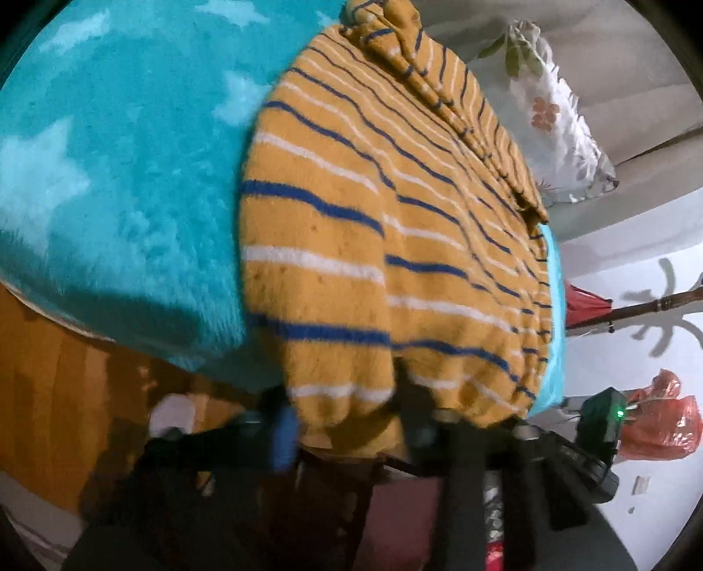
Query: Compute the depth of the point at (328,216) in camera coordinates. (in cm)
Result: Roughly 8.7 centimeters.
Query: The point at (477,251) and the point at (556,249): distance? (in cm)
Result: ~69.3 centimeters
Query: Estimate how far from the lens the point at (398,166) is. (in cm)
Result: The depth is 14.2 centimeters.
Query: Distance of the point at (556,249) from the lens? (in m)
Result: The camera is 0.627 meters from the point at (556,249).
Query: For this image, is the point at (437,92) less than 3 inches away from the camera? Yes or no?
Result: no
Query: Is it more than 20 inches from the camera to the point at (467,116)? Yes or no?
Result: no
